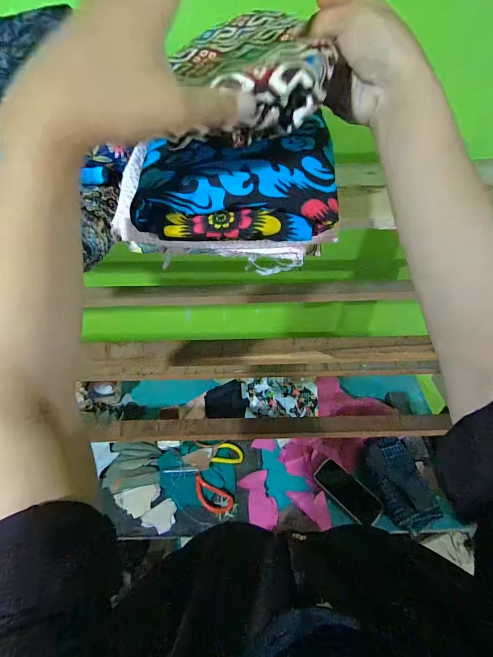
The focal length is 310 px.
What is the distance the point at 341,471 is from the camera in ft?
2.622

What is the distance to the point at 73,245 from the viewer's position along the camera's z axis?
207mm

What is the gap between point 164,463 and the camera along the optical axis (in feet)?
2.616

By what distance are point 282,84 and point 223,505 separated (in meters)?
0.812

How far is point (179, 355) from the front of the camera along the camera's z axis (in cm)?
49.4

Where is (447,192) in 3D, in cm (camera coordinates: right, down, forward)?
(14.3, -9.7, 22.3)

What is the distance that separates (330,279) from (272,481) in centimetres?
53.0

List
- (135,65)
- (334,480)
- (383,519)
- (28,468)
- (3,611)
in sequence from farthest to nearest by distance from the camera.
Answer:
(334,480) → (383,519) → (28,468) → (3,611) → (135,65)

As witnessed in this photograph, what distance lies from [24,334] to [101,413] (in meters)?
0.809

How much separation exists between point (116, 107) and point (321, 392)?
89.1 centimetres

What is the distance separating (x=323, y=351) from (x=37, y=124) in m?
0.436

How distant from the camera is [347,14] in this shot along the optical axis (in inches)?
8.82

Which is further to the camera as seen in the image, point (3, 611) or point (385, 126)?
point (385, 126)

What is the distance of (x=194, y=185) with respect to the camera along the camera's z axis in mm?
228

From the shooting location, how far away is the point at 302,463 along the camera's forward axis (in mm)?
840

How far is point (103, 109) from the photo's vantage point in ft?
0.527

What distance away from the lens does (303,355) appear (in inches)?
19.55

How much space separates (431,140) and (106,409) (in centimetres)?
96.1

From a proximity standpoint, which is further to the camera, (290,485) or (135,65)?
(290,485)

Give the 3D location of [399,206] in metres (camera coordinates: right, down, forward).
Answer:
(0.123, -0.098, 0.253)

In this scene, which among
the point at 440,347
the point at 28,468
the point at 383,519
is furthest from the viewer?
the point at 383,519

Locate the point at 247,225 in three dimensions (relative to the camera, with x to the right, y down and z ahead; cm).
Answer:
(0.1, -7.9, 24.2)

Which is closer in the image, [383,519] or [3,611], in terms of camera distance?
[3,611]
